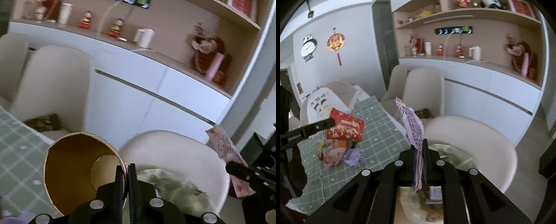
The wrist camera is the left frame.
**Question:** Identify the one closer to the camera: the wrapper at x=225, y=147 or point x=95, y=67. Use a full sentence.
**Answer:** For the wrapper at x=225, y=147 versus point x=95, y=67, closer to the camera is the wrapper at x=225, y=147.

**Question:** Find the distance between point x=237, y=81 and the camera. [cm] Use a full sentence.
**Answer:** Relative to the camera, point x=237, y=81 sits at a depth of 86.1 centimeters.

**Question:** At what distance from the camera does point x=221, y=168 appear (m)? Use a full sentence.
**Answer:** The estimated depth of point x=221, y=168 from the camera is 0.439 meters.

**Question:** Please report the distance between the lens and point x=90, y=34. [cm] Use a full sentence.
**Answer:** Seen from the camera, point x=90, y=34 lies at a depth of 96.9 centimeters.

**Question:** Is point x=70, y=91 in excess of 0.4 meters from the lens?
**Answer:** Yes

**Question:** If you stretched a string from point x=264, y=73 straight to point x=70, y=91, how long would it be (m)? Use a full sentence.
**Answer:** The distance from point x=264, y=73 to point x=70, y=91 is 2.589 meters.

